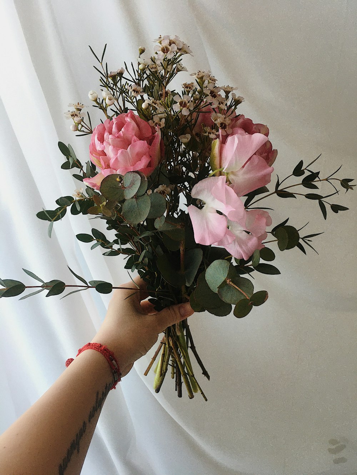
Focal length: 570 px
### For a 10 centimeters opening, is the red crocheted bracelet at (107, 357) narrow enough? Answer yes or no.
Yes

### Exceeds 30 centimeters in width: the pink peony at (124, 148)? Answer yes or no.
No

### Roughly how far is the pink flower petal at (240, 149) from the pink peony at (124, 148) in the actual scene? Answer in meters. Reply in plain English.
A string stretched from the pink flower petal at (240, 149) to the pink peony at (124, 148) would measure 0.127 meters.

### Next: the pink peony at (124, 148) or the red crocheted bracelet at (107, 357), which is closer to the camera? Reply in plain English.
Between the pink peony at (124, 148) and the red crocheted bracelet at (107, 357), the one more in the foreground is the pink peony.

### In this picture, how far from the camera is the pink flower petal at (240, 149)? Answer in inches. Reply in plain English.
Seen from the camera, the pink flower petal at (240, 149) lies at a depth of 24.2 inches.

